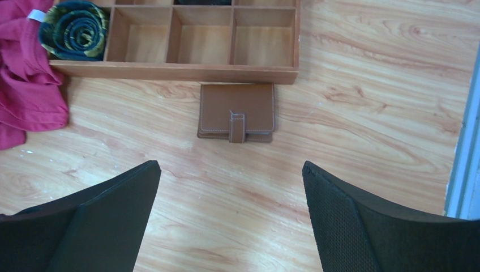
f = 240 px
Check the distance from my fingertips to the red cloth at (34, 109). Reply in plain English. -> The red cloth at (34, 109) sits 380mm from the gripper's fingertips.
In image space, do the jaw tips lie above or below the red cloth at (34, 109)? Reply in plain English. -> The jaw tips appear below the red cloth at (34, 109) in the photo.
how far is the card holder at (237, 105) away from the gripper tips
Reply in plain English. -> Distance from the claw tips to the card holder at (237, 105) is estimated at 195mm.
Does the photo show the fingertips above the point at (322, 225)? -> Yes.
